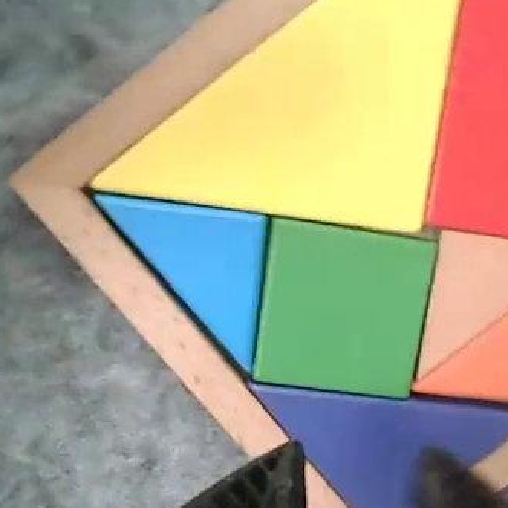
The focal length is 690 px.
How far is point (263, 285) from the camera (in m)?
0.148
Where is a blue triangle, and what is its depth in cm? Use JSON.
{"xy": [204, 250], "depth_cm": 14.5}
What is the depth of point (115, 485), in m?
0.165
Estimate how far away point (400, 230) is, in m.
0.148
